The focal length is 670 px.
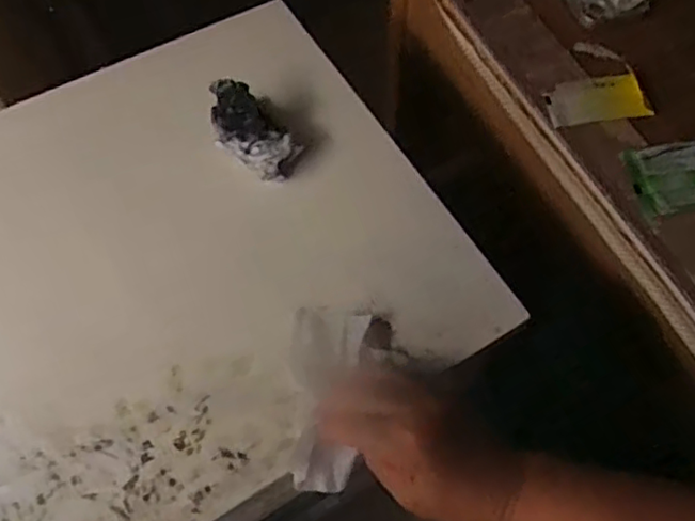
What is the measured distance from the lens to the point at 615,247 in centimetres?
56.0

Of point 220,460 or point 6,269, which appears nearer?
point 220,460

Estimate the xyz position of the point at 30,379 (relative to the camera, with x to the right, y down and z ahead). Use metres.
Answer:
(-0.219, 0.083, 0.486)

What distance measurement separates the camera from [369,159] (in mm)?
560

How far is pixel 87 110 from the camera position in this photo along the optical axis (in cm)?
59.9

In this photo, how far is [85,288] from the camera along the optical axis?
0.531 meters

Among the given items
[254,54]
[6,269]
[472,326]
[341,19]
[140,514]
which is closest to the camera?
[140,514]

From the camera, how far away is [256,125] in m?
0.536

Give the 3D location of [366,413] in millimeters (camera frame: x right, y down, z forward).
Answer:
(12, 95, 413)

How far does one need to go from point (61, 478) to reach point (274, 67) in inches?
14.57

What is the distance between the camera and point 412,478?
40.4 cm

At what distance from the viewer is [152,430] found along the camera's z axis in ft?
1.515

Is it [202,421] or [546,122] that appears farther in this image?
[546,122]

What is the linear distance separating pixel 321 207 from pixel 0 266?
250mm

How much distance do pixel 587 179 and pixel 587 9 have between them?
185 mm

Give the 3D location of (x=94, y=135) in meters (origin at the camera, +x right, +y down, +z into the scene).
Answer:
(-0.216, -0.108, 0.598)

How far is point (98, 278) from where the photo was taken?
1.762 ft

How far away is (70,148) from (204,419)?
27.7cm

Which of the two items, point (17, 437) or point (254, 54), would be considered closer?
point (17, 437)

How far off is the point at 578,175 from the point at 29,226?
1.502ft

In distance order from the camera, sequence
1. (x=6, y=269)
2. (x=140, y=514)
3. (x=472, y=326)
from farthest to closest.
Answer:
(x=6, y=269) > (x=472, y=326) > (x=140, y=514)

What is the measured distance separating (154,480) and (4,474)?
0.318 ft

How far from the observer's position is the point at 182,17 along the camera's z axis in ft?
2.777
